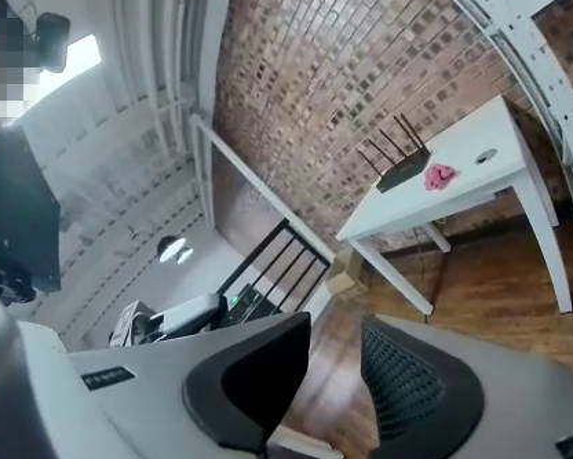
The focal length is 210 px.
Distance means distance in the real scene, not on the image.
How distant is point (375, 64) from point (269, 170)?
5.199 ft

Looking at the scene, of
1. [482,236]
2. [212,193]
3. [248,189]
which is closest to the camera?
[482,236]

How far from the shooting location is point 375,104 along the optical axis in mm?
945

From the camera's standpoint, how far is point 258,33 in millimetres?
1094

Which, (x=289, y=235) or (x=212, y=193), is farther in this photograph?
(x=212, y=193)

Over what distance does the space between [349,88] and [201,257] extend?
5.440 metres

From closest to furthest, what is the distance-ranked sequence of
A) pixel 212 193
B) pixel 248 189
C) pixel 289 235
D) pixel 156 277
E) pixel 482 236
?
1. pixel 482 236
2. pixel 289 235
3. pixel 248 189
4. pixel 212 193
5. pixel 156 277

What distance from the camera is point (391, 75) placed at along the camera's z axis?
0.770 metres

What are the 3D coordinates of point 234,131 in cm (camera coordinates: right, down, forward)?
(-59.6, -104.6, 215.7)

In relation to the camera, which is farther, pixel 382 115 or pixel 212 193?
pixel 212 193

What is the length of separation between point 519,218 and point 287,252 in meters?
2.303

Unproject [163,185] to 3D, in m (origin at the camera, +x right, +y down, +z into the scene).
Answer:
(-2.351, -0.776, 3.770)

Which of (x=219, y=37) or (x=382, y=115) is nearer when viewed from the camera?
(x=382, y=115)

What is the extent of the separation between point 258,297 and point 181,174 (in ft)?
9.176

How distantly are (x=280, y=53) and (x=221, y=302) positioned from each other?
1502 millimetres

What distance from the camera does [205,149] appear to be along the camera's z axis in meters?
2.962

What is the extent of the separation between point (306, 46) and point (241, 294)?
2645 mm

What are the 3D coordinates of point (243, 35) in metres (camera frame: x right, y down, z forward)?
(-0.398, -1.383, 1.176)

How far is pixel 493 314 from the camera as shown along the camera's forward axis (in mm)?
662

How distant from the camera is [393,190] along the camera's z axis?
0.802 m

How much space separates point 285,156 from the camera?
186.6 cm

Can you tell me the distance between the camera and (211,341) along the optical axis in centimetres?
8.1

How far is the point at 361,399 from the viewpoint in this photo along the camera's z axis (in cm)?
107.4
